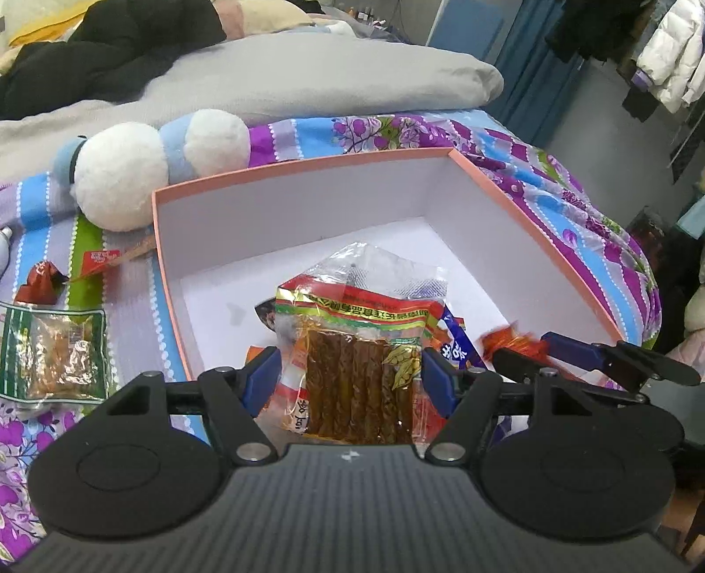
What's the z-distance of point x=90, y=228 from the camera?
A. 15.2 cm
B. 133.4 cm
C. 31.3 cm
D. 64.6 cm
C
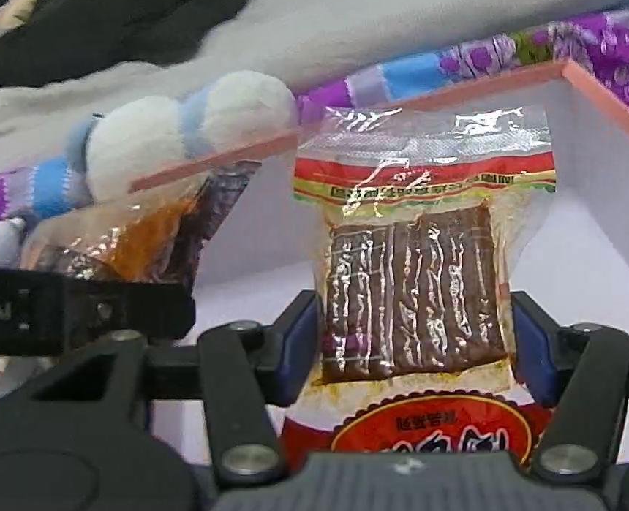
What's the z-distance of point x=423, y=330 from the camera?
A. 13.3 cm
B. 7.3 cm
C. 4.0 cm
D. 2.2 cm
A
